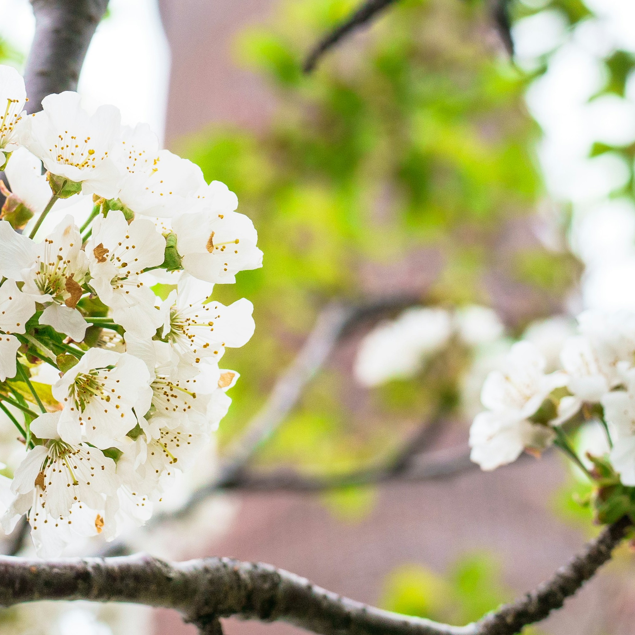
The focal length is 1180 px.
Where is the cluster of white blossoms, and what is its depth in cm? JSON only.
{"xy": [19, 300], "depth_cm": 25.2}
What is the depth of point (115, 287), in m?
0.26
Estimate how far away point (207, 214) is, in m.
0.27
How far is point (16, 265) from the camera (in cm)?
25.6
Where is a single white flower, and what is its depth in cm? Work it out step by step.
Pixel: (60, 482)
Edge pixels: (48, 552), (61, 413)
Size in the image = √((61 − 48)² + (552 − 413)²) = 140 px
True size ≈ 3.3 cm
Depth = focal length × true size ÷ size in the image = 1180 × 3.3 ÷ 140 = 27.8 cm
